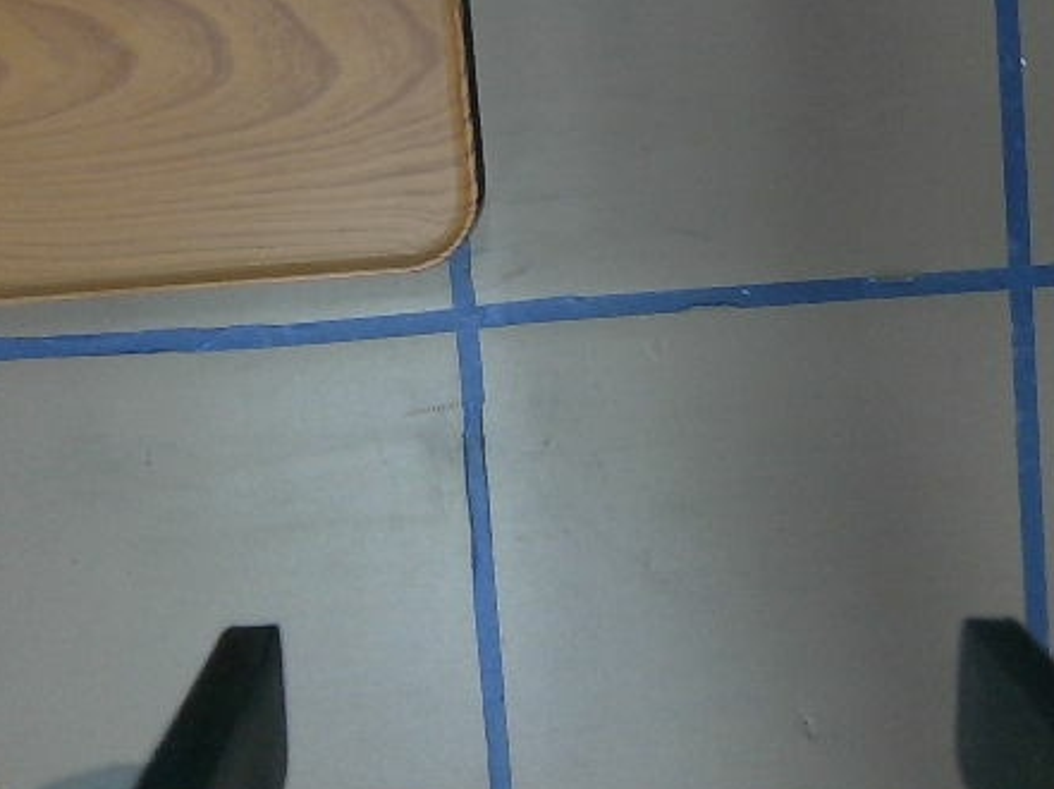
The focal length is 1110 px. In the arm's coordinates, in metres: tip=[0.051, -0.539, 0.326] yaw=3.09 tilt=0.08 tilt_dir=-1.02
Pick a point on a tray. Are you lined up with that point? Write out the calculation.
Tray: pixel (108, 32)
Where the gripper would land: (591, 349)
Error right in the image ≈ -0.212 m
Error up in the image ≈ 0.144 m
Image right, in the arm's axes = (cos(yaw), sin(yaw)) = (cos(3.09), sin(3.09)) = (-0.999, 0.052)
Image up, in the arm's axes = (-sin(yaw), cos(yaw)) = (-0.052, -0.999)
Move = error right × image right + error up × image up = -0.212 × (-0.999, 0.052) + 0.144 × (-0.052, -0.999) = (0.204, -0.155) m
Target = tip + move = (0.051, -0.539) + (0.204, -0.155) = (0.255, -0.694) m
Length of the move = √(0.204² + (-0.155)²) = 0.256 m
Lined up (within 0.02 m)? 0.256 ≥ 0.02, so no
